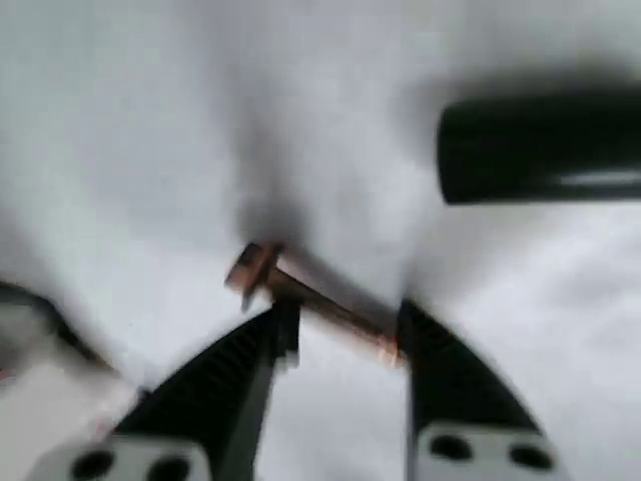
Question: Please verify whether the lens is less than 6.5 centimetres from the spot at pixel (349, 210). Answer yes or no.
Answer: no

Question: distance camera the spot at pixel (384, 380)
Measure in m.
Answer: approx. 0.140 metres

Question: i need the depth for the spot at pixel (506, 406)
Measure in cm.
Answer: approx. 8.6 centimetres

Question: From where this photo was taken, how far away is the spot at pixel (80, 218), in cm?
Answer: approx. 15.6 centimetres

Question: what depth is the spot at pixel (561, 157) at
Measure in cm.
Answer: approx. 6.2 centimetres

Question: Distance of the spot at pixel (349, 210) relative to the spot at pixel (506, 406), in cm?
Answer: approx. 5.1 centimetres

